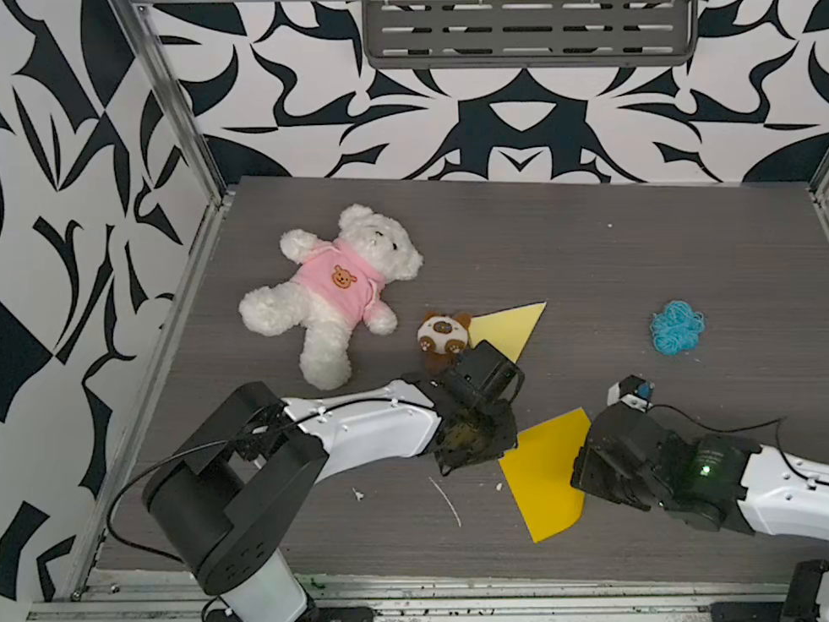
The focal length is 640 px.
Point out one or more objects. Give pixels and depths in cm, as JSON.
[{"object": "turquoise yarn ball", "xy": [675, 330], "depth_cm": 99.9}]
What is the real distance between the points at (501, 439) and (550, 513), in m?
0.131
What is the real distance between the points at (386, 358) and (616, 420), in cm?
42.4
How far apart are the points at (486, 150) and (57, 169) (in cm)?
67.1
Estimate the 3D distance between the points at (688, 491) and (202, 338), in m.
0.792
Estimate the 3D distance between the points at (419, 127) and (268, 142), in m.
0.283
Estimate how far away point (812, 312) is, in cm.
106.2
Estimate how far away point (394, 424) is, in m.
0.583
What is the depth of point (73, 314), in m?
0.865
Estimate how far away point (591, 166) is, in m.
1.242
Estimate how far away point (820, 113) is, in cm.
114.5
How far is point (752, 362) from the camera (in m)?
0.999
